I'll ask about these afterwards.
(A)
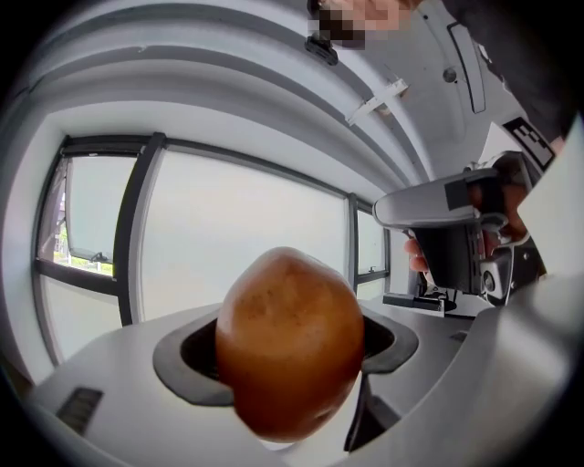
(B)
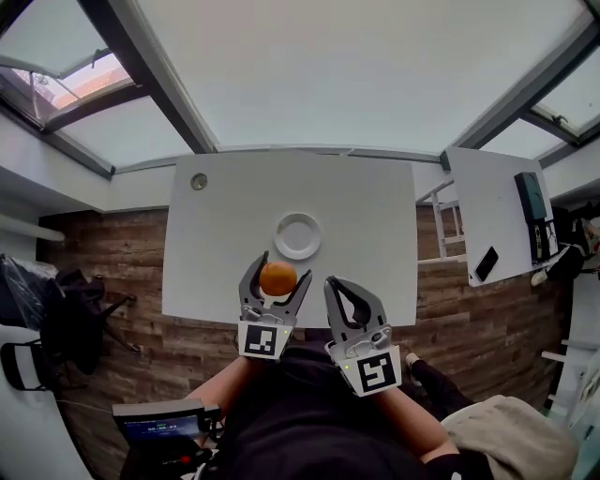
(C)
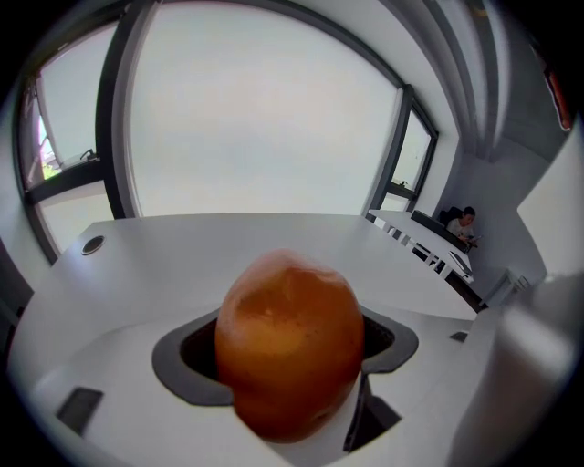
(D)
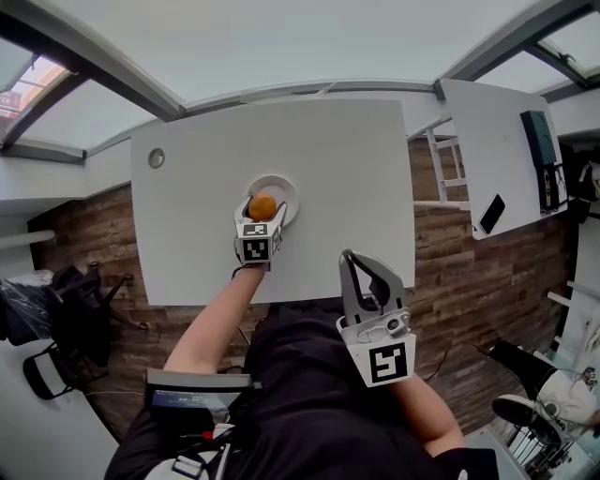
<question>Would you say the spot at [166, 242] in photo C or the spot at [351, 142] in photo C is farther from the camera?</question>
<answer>Of the spot at [166, 242] in photo C and the spot at [351, 142] in photo C, the more distant from the viewpoint is the spot at [351, 142] in photo C.</answer>
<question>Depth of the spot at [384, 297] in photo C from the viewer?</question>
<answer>The spot at [384, 297] in photo C sits 223 mm from the camera.</answer>
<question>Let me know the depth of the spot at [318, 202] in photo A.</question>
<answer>The estimated depth of the spot at [318, 202] in photo A from the camera is 1173 mm.</answer>
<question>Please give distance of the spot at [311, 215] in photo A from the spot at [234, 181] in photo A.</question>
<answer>The actual distance between the spot at [311, 215] in photo A and the spot at [234, 181] in photo A is close to 638 mm.</answer>
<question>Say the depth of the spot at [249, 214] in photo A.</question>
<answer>In camera coordinates, the spot at [249, 214] in photo A has a depth of 850 mm.</answer>
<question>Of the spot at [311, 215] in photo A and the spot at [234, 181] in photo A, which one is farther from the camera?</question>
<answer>Comparing how far the spot at [234, 181] in photo A and the spot at [311, 215] in photo A are from the camera, the farther is the spot at [311, 215] in photo A.</answer>
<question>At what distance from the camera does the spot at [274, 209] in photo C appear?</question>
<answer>As far as I can tell, the spot at [274, 209] in photo C is 796 mm from the camera.</answer>
